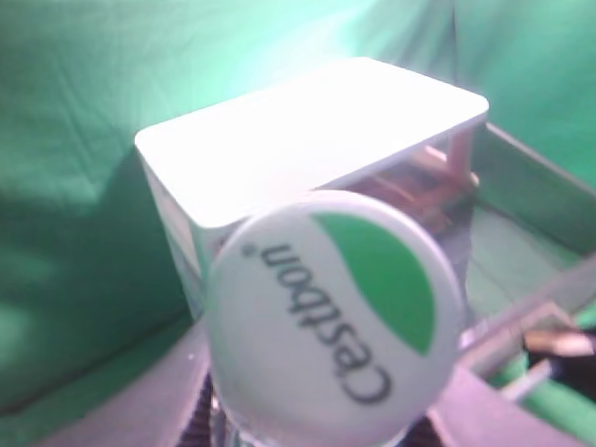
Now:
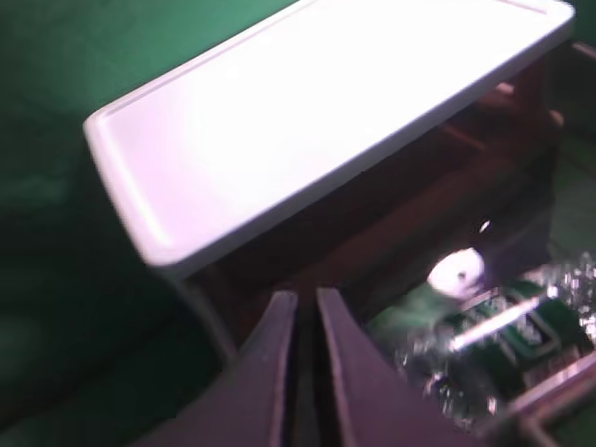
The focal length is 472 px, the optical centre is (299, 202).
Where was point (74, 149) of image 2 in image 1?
[118, 156]
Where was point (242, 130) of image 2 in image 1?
[265, 152]
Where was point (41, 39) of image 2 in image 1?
[120, 70]
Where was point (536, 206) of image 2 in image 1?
[460, 246]
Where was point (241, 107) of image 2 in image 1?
[263, 138]
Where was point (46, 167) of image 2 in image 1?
[93, 166]
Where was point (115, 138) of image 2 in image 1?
[163, 147]
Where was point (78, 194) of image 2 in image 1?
[110, 193]
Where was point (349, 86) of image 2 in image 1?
[342, 133]
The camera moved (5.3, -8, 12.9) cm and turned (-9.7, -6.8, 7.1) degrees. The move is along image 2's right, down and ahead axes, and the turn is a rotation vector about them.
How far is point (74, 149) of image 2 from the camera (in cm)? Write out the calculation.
Same point in image 1: (118, 156)
Lens distortion: small
Without the rotation = (118, 156) rotated by (9.7, 6.8, -7.1) degrees = (167, 96)
Parallax in x = 167 - 74 = 93 px
Pixels from centre = 167 - 299 = -132 px
Depth = (focal length * move right - pixels from centre * move ahead) / parallax = (472 * 5.3 - (-132) * 12.9) / 93 = (2501.6 - (-1702.8)) / 93 = 4204.4 / 93 = 45.2 cm
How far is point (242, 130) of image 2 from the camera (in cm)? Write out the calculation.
Same point in image 1: (265, 152)
Lens distortion: small
Without the rotation = (265, 152) rotated by (9.7, 6.8, -7.1) degrees = (310, 71)
Parallax in x = 310 - 242 = 68 px
Pixels from centre = 310 - 299 = 11 px
Depth = (focal length * move right - pixels from centre * move ahead) / parallax = (472 * 5.3 - 11 * 12.9) / 68 = (2501.6 - 141.9) / 68 = 2359.7 / 68 = 34.7 cm
